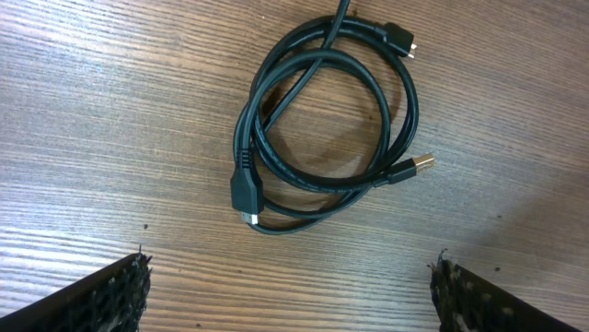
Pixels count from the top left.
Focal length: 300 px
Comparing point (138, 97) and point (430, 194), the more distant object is point (430, 194).
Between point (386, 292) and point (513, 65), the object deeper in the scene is point (386, 292).
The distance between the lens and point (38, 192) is 7.6 in.
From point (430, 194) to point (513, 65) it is 4.5 in.
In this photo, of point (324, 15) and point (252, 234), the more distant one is point (252, 234).
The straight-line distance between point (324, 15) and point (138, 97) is 5.1 in.
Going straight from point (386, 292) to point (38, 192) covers 10.9 in.
